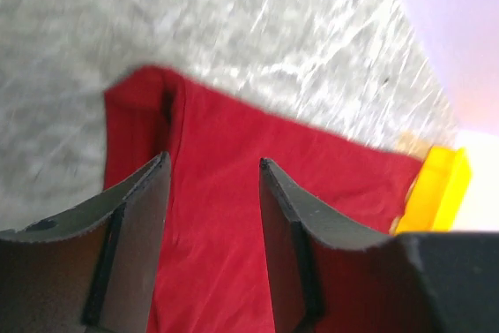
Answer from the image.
In the left-right direction, the red cloth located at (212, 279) is displaced from the claw by 0.8cm left.
Projected onto the approach axis, the distance from the fingertips to the red cloth comes to 0.7cm.
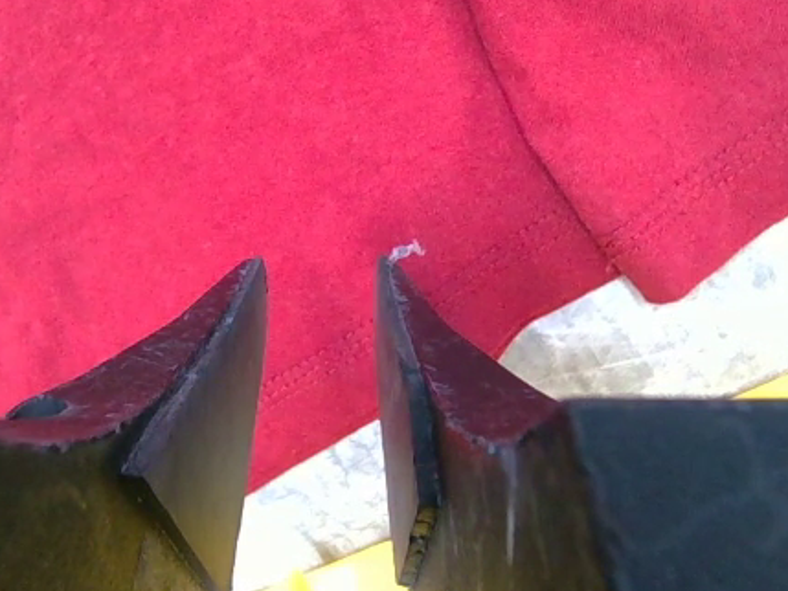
In the left-right direction, the red cloth located at (105, 26) is displaced from the claw by 5.8cm left.
Projected onto the approach axis, the distance from the fingertips to the red cloth located at (105, 26) comes to 7.3cm.
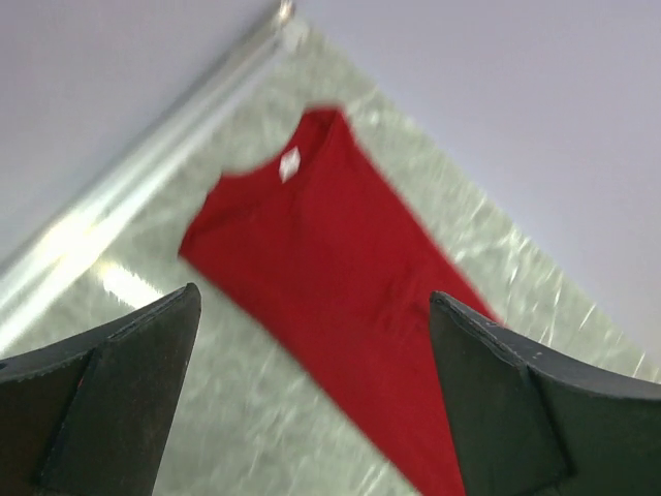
Projected onto the approach axis, the distance from the fingertips to the red cloth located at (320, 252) comes to 20.9cm.
